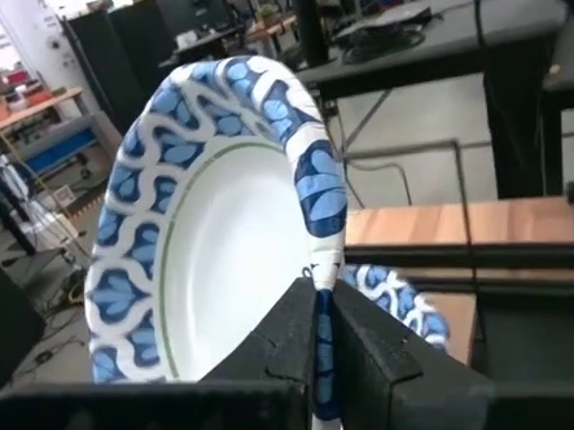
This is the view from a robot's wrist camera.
Operator: What is the distance between the camera and pixel <39, 9>? (in feet) Round it. Format: JSON
Robot: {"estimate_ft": 16}
Operator: How much further from the lens than pixel <16, 305> is pixel <22, 78>? (in feet) Round it. Format: JSON
Robot: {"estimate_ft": 8}
Operator: Is the shelf at pixel <434, 223> nearer to the point the photo was taken from than pixel <79, 319>? Format: JSON
Robot: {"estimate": true}
Operator: How far into the scene is pixel <1, 27>, counting from the camera? (in feet) Round it. Format: JSON
Robot: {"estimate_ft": 15}
Operator: does the camera sit more than 20ft from pixel <408, 131>
Format: JSON
Robot: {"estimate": false}
Operator: What's the straight distance from pixel <16, 305> over to the shelf at pixel <434, 223>? (in feet) Round it. Format: JSON
Robot: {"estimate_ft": 8}
